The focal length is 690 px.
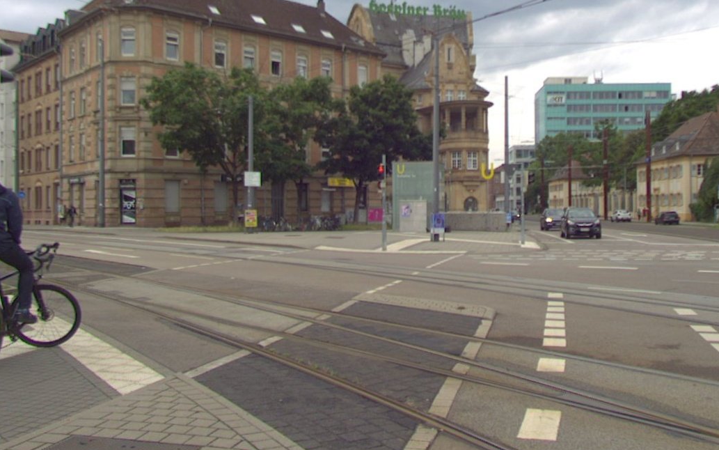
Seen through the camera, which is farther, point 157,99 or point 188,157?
point 188,157

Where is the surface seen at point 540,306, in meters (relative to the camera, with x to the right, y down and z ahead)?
(2.75, 1.20, 10.48)

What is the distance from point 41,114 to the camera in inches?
2425

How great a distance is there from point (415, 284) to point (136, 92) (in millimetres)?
41341

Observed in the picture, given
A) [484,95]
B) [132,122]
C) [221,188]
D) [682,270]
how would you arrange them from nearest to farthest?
1. [682,270]
2. [132,122]
3. [221,188]
4. [484,95]

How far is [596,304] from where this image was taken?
34.9ft

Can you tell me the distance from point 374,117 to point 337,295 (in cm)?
3982

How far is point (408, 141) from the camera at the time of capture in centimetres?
5420

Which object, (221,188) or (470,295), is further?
(221,188)

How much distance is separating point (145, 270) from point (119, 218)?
3567cm

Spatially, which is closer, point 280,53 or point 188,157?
point 188,157

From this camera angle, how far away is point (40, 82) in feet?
205

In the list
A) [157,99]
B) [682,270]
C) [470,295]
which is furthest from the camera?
[157,99]

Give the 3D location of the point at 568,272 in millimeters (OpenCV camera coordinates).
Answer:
(4732, 1046, 15615)

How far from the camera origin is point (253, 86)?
153 feet

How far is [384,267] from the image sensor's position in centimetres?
1799

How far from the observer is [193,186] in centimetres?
5251

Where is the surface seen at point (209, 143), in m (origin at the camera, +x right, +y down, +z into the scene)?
(-9.70, -5.17, 45.35)

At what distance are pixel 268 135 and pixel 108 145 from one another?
37.5ft

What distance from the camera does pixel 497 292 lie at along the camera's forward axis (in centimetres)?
1206

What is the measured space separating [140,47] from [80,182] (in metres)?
11.7

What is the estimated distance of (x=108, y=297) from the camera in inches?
472

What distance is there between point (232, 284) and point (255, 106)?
96.4 feet
